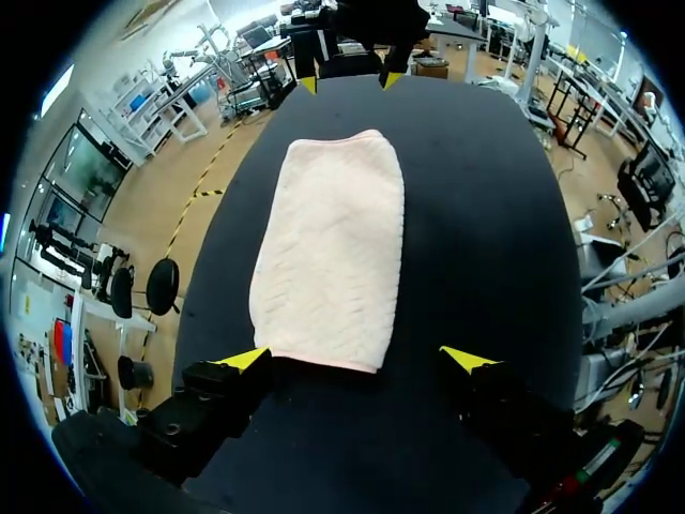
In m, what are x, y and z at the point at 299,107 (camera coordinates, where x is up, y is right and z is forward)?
(0.412, -0.137, 0.476)

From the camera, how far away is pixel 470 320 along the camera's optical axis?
24.5 centimetres

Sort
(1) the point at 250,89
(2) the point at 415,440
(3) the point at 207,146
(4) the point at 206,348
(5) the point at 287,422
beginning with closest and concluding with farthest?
(2) the point at 415,440, (5) the point at 287,422, (4) the point at 206,348, (1) the point at 250,89, (3) the point at 207,146

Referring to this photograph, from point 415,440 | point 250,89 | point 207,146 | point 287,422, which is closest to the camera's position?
point 415,440

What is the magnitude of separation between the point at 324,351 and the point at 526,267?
0.291 metres

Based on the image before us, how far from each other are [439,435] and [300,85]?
0.894 m

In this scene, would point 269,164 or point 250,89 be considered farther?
point 250,89

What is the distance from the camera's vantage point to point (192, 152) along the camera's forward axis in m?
1.828

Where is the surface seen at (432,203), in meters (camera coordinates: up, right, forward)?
(0.090, 0.119, 0.310)

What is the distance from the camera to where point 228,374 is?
0.070 meters

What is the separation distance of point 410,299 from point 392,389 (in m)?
0.111

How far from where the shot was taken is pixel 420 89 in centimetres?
43.9

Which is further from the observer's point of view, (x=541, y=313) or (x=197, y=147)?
(x=197, y=147)

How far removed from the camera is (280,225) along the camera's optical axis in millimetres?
319

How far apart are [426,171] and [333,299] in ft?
0.820

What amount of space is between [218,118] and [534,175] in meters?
3.095

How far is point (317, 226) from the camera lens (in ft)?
1.006

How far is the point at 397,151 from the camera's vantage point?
36.0cm

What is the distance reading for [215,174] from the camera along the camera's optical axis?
1568mm

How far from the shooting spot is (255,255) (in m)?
0.328

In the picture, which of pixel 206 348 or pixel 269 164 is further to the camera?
pixel 269 164

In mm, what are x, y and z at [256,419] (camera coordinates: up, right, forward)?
(-211, -131, 239)

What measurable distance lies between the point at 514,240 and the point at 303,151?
358 millimetres
